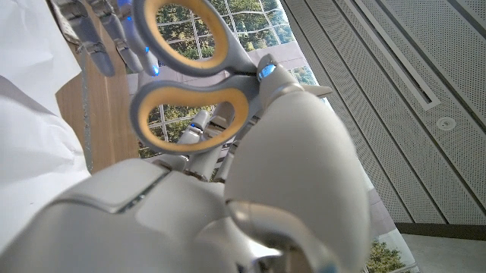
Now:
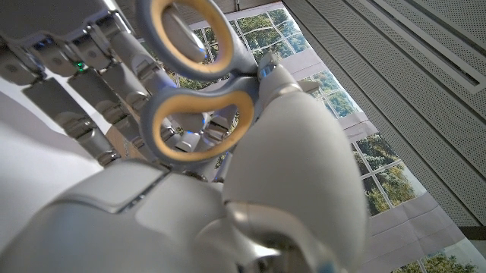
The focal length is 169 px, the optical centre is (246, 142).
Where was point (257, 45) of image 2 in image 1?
[244, 29]
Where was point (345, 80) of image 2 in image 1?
[325, 80]
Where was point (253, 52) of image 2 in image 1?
[239, 35]
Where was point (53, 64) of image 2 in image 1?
out of view
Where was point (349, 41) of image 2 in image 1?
[334, 43]
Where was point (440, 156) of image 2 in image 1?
[392, 161]
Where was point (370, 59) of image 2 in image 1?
[350, 64]
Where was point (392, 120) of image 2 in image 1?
[359, 125]
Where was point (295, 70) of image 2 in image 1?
[278, 60]
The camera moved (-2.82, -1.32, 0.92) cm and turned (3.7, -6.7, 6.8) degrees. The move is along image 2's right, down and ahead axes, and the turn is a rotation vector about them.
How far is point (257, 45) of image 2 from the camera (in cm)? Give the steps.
Same point in image 1: (244, 29)
Lens distortion: small, but non-square pixels can throw off triangulation
Depth by eye ≈ 89.9 cm
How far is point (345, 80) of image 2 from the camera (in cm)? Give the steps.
Same point in image 1: (325, 80)
Lens distortion: small, but non-square pixels can throw off triangulation
Depth by eye ≈ 157.4 cm
